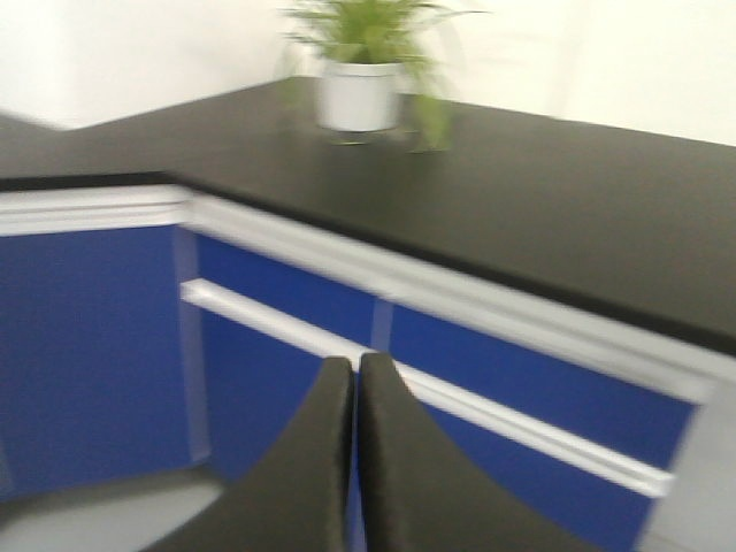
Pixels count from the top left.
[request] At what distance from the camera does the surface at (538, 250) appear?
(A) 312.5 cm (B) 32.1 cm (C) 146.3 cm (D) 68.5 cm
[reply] (D)
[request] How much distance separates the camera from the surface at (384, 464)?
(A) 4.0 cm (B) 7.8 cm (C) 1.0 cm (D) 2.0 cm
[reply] (B)
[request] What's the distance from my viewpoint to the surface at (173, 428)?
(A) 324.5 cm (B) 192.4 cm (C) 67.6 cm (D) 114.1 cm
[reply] (D)
